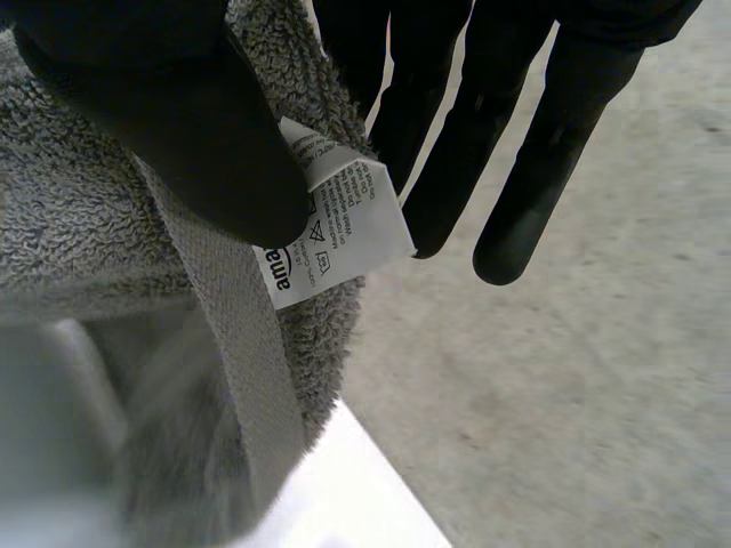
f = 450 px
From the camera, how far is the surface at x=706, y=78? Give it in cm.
50.6
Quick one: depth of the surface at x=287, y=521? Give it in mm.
403
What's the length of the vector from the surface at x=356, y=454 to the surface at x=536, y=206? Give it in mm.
511
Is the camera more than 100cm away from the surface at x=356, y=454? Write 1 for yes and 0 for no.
0
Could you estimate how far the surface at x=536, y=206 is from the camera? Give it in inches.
5.2
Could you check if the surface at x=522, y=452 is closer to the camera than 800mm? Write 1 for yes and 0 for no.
1
